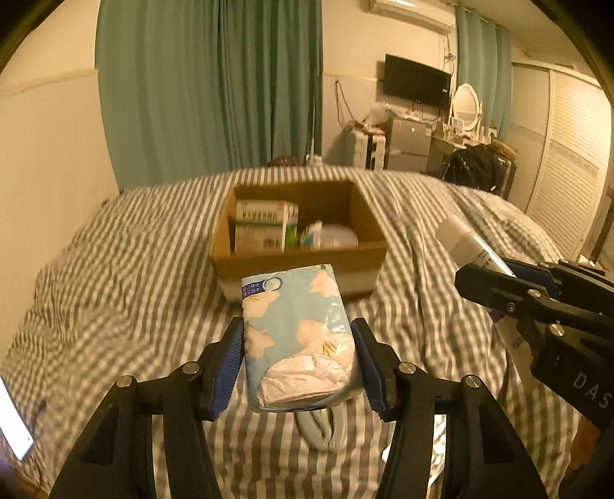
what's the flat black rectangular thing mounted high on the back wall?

a TV or monitor

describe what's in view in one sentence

A black gripper holds a soft plastic-wrapped pack over a checked bedspread with an open box on it, in a room with curtains, a wall-mounted screen and a vanity mirror.

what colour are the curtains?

teal green

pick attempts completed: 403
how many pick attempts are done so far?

403 pick attempts have been completed.

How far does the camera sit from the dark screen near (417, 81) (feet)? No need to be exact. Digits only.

5

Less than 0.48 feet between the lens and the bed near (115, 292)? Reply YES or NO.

NO

